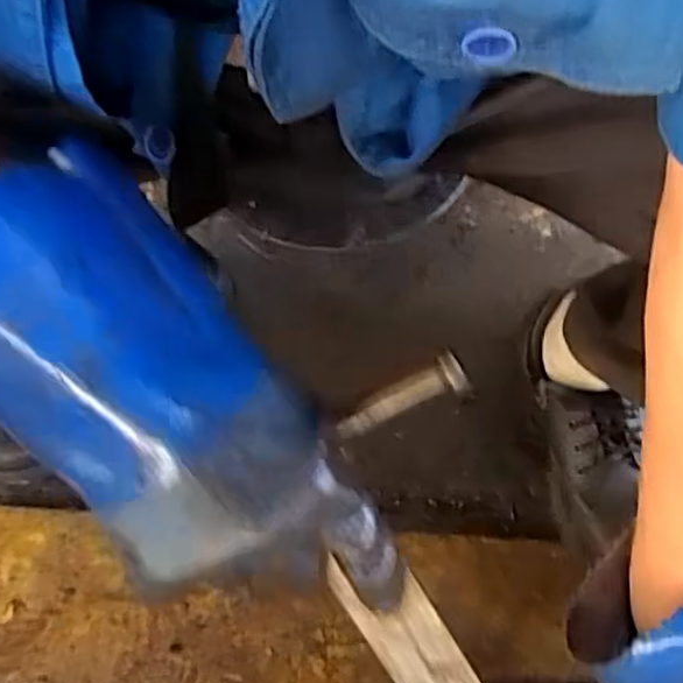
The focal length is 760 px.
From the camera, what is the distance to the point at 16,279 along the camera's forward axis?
0.827ft

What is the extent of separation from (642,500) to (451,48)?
0.684 ft

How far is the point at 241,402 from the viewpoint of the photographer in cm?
27.7

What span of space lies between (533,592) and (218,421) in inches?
17.08

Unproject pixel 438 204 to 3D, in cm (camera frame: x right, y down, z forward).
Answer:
(8.7, -11.9, 67.4)

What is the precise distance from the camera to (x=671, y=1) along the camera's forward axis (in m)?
0.214

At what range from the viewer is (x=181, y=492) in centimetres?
26.8

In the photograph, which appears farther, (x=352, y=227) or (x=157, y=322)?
(x=352, y=227)

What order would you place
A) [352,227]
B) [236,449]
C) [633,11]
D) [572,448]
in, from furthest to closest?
1. [352,227]
2. [572,448]
3. [236,449]
4. [633,11]

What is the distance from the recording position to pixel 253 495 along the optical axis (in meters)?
0.270

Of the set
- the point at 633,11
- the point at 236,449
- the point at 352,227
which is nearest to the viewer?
the point at 633,11

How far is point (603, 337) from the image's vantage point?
504 mm

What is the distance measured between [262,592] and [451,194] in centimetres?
38.1

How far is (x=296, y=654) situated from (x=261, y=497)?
0.404m

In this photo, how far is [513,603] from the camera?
60.6 cm

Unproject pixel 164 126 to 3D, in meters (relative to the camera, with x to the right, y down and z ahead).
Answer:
(-0.085, -0.104, 0.391)

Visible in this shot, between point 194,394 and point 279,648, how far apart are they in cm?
42.5

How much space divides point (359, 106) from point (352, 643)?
434 millimetres

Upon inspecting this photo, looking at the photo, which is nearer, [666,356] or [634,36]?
[634,36]

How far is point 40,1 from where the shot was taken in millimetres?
274

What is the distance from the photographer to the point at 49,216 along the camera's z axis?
0.874 feet

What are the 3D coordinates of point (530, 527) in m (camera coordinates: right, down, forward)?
(0.164, 0.161, 0.638)
